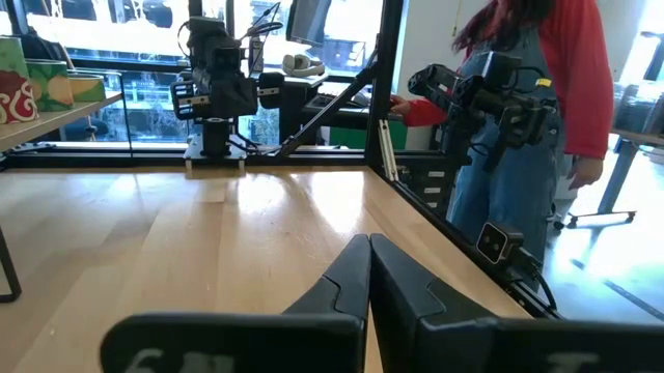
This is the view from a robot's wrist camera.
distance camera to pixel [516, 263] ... 40.5 centimeters
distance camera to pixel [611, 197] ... 251.6 centimeters
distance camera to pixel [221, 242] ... 44.5 centimeters
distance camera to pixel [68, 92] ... 43.9 centimeters
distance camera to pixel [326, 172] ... 75.0 centimeters
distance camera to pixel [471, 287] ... 39.8 centimeters
